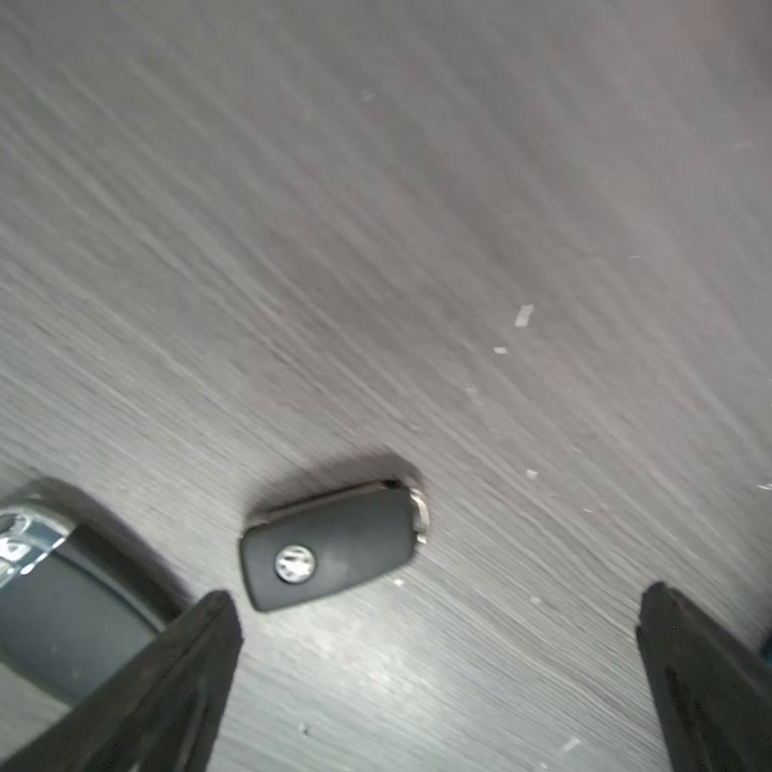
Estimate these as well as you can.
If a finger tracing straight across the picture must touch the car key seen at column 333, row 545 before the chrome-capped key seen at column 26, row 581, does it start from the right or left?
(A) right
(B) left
(A) right
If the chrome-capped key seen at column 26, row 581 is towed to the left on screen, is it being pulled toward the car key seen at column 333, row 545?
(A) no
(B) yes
(A) no
